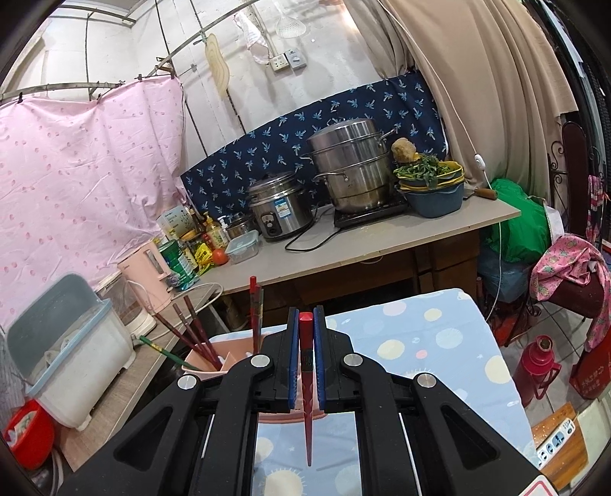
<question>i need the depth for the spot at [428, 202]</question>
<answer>26.1in</answer>
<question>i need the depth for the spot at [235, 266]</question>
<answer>37.6in</answer>
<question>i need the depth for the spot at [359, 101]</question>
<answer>36.9in</answer>
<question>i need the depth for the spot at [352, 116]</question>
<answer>38.5in</answer>
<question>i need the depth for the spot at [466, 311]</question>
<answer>14.3in</answer>
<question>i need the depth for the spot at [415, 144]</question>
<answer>36.4in</answer>
